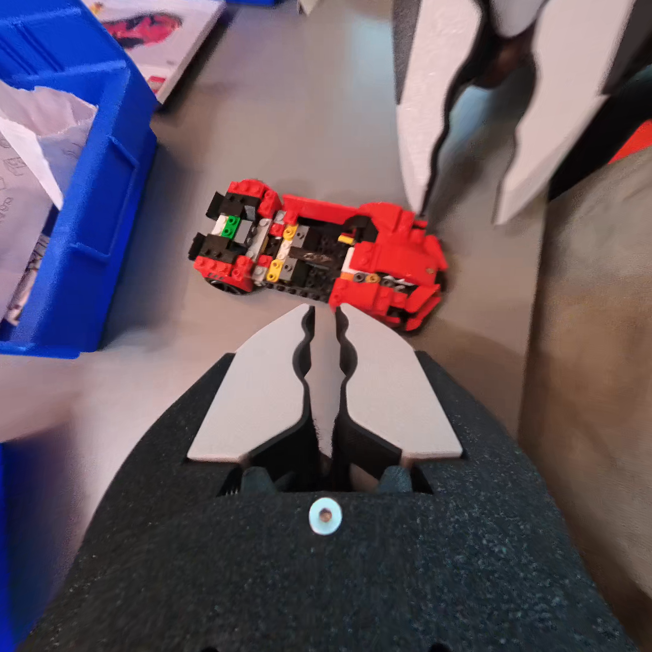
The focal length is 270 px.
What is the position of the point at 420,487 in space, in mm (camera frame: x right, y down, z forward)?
(21, 36, 61)

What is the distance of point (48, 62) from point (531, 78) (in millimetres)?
340

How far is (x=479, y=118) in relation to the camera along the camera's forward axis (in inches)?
7.72

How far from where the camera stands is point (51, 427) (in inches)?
7.14

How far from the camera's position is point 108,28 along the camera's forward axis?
0.277 metres

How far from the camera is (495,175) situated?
18.3 cm

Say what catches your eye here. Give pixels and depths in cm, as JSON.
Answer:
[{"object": "red lego car", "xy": [388, 254], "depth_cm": 14.9}, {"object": "grey table", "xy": [282, 123], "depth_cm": 22.1}, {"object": "blue plastic bin", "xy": [106, 211], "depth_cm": 17.4}, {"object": "printed booklet", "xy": [159, 35], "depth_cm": 25.9}]

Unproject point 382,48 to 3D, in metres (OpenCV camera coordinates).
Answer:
(0.047, -0.229, 0.226)

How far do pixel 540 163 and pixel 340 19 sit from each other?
0.805ft

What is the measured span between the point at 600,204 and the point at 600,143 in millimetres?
196

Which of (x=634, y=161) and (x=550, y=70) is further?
(x=634, y=161)

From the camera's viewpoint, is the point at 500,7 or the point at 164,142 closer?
the point at 500,7

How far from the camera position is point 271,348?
0.319 feet

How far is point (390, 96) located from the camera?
0.698 feet

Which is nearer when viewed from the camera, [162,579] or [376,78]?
[162,579]

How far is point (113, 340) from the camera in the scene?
19.2cm

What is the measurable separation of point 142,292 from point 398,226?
183 mm

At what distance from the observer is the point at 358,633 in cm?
3.8
